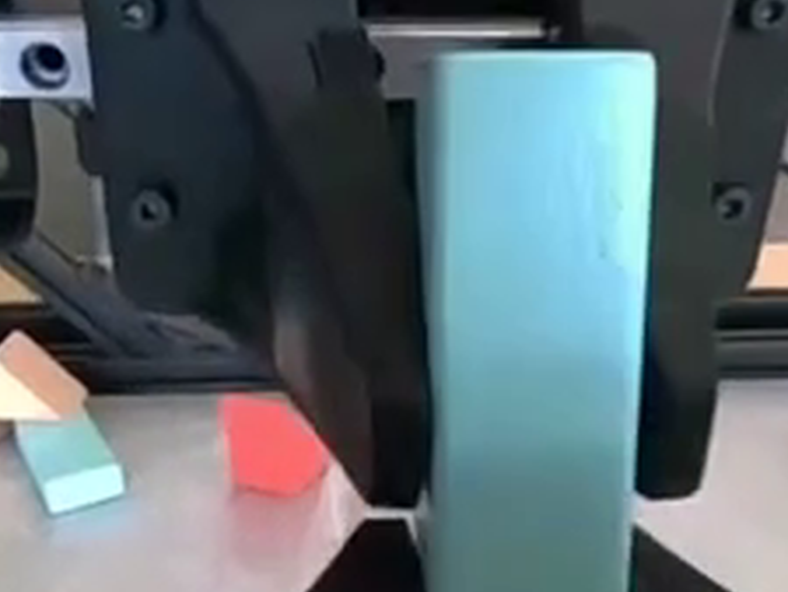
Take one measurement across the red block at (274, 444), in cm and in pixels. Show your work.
Physical span ≈ 3.9 cm
Edges: (274, 401), (274, 495)
Span in the image = 495 - 401 = 94 px
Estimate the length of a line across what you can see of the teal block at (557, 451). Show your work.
Physical span ≈ 1.5 cm
Edges: (436, 451), (635, 451)
Span in the image = 635 - 436 = 199 px
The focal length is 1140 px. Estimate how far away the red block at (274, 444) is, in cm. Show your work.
Distance from the camera = focal length * physical span / span in the image = 1140 * 3.9 / 94 = 47.3 cm
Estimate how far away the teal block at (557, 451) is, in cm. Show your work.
Distance from the camera = focal length * physical span / span in the image = 1140 * 1.5 / 199 = 8.6 cm
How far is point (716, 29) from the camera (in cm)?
12.4
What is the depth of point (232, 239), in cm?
14.3
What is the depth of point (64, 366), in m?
0.534
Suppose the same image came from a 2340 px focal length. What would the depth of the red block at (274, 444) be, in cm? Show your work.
Distance from the camera = focal length * physical span / span in the image = 2340 * 3.9 / 94 = 97.1 cm
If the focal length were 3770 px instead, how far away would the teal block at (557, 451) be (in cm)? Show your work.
Distance from the camera = focal length * physical span / span in the image = 3770 * 1.5 / 199 = 28.4 cm
